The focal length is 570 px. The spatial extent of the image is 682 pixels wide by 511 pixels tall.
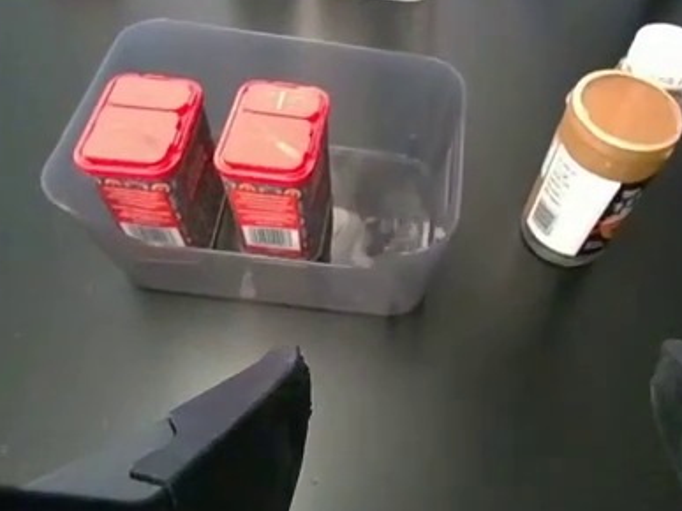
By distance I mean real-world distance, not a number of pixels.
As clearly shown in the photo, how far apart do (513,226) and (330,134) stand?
13.9 cm

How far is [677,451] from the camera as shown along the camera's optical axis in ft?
0.289

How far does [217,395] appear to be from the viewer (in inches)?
3.30

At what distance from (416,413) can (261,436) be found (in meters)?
0.239

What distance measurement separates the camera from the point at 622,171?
0.273 meters

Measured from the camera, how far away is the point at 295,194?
292 millimetres

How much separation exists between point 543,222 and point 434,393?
0.405 ft

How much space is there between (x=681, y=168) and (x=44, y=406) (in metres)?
0.442

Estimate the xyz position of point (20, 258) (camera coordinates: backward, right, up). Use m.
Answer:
(-0.363, -0.185, -0.002)

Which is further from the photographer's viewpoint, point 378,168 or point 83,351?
point 378,168

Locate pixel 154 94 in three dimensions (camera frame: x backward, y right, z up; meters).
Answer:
(-0.310, -0.093, 0.082)

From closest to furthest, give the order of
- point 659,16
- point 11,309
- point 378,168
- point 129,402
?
point 129,402, point 11,309, point 378,168, point 659,16

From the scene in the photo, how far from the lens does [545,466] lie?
0.953 ft

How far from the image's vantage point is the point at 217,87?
0.375 m

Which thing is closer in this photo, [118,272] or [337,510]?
[337,510]

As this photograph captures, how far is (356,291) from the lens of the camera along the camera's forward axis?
1.015ft

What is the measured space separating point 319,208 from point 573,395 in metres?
0.182

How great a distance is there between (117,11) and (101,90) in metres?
0.205

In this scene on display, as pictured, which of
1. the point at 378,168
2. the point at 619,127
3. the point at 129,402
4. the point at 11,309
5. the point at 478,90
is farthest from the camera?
the point at 478,90

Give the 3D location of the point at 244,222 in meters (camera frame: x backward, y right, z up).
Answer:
(-0.317, -0.050, 0.017)

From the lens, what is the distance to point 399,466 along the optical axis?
29.3 centimetres

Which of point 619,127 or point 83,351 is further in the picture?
point 83,351

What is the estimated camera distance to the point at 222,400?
0.267ft
